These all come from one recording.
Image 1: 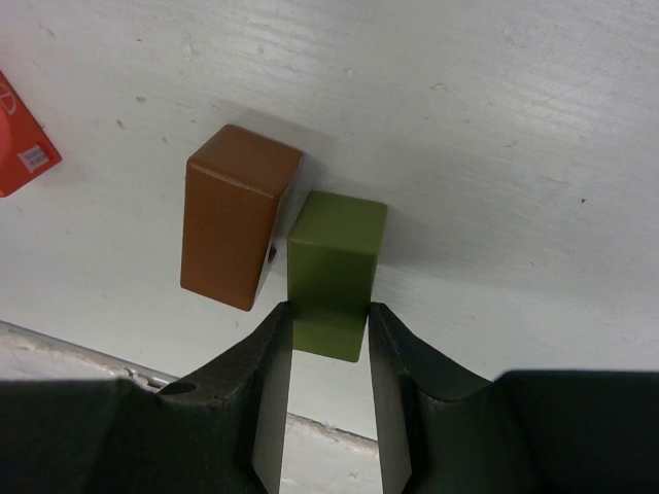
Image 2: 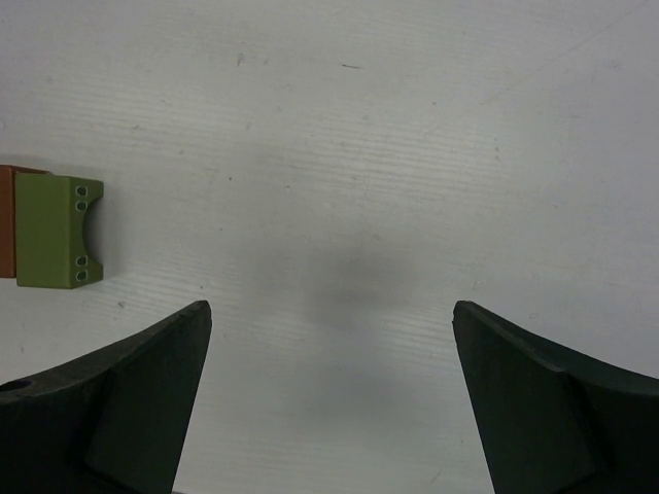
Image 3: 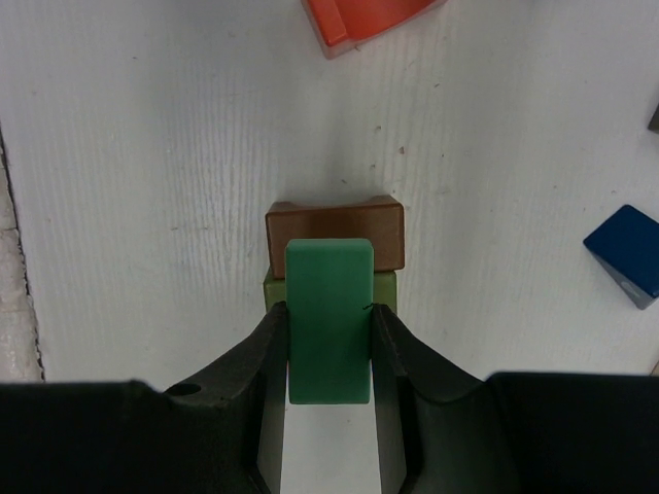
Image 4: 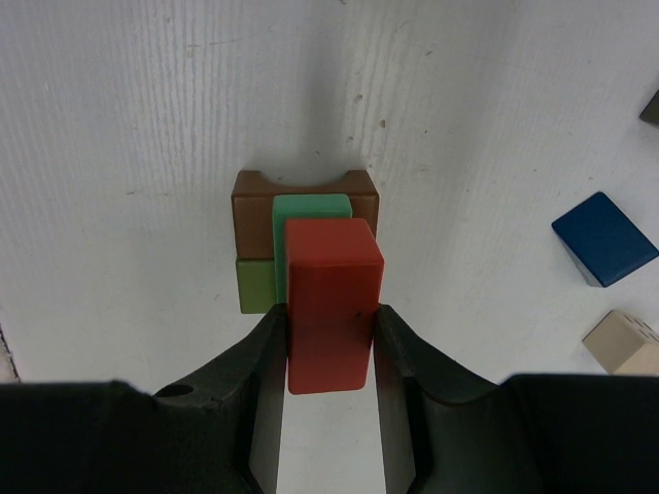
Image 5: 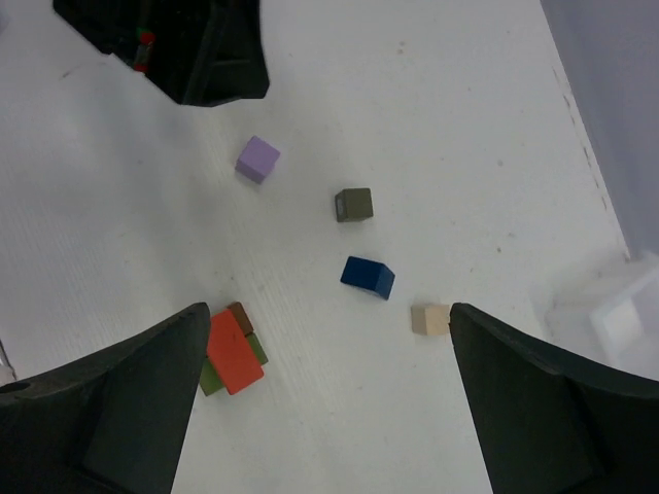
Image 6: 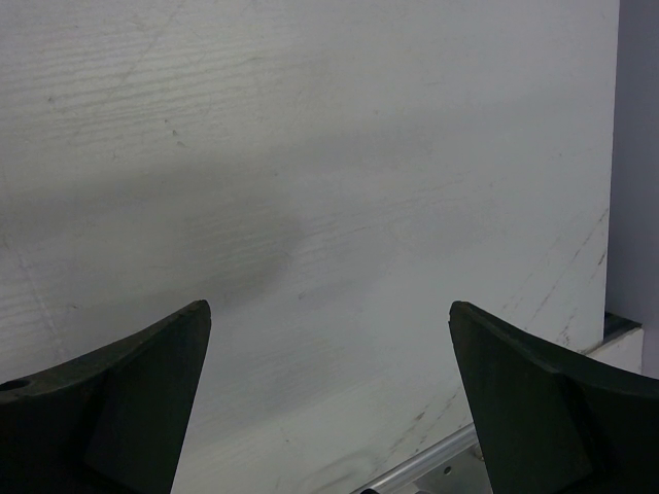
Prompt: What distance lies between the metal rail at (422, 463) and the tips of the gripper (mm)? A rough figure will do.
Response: 162mm

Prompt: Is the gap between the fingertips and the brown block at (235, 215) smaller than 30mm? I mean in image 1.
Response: nope

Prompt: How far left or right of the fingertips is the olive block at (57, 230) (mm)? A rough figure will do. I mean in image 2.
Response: 145mm to the left

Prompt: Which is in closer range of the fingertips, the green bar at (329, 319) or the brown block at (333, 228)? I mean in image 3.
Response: the green bar

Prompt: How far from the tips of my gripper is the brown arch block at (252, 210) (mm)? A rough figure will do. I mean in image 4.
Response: 49mm

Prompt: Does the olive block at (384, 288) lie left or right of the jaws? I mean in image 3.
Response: right

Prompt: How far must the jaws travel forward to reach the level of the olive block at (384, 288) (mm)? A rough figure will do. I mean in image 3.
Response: 22mm

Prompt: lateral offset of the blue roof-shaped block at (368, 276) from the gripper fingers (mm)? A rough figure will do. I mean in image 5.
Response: 32mm to the right

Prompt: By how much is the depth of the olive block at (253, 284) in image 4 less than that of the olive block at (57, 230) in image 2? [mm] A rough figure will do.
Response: 31mm

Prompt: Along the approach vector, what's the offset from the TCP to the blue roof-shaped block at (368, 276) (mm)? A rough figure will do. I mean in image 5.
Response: 161mm

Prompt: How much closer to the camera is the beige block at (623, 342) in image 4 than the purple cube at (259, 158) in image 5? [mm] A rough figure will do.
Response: 138mm

